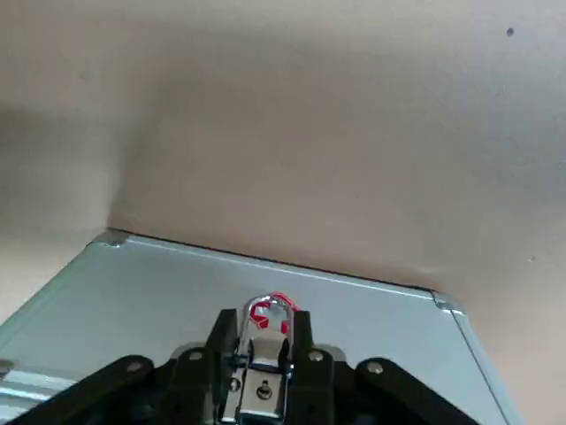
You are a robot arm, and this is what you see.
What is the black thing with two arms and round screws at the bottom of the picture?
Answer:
It looks like the robot's gripper.
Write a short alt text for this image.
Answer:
A black robot gripper reaches over a pale panel with metal corners, in front of a plain beige surface.
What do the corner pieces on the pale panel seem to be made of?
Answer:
They look like they are made of shiny metal.
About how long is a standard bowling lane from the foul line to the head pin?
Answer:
It is 60 feet, or about 18.3 metres.
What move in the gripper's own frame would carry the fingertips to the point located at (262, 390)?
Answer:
left 0.1 centimeters / down 1.8 centimeters / back 1.8 centimeters
